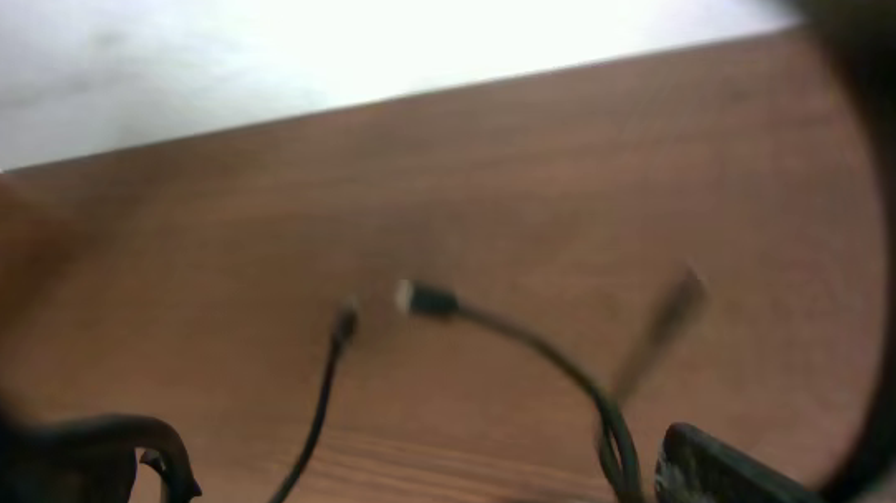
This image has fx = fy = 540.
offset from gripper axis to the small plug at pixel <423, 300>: right by 17 millimeters, then down by 170 millimeters
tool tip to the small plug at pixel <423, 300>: 400 millimeters
